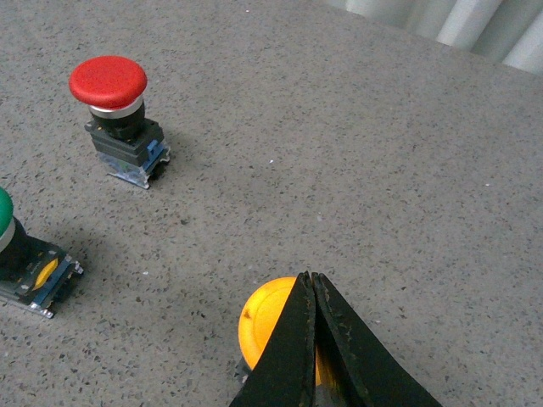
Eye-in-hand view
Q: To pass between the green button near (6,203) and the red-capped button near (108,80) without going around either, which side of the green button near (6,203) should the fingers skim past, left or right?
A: right
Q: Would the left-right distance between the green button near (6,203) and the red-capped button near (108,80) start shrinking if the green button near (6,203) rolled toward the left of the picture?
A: no
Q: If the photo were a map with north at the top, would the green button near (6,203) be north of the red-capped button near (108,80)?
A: no
